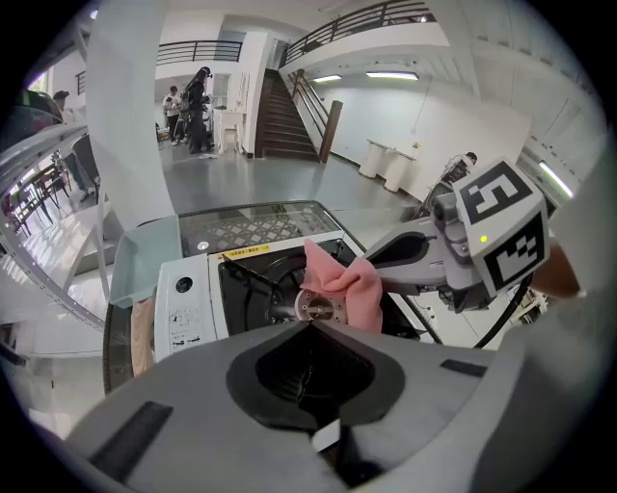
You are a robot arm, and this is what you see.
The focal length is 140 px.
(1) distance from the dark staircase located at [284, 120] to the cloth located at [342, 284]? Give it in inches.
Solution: I get 145.0in.
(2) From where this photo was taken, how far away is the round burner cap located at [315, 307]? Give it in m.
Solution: 0.172m.
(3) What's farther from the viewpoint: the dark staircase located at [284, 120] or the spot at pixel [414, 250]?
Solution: The dark staircase located at [284, 120] is more distant.
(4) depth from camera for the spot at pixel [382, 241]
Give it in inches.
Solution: Its depth is about 7.0in.
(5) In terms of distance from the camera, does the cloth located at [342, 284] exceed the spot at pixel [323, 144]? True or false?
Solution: false
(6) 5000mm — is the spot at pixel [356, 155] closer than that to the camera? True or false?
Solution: true
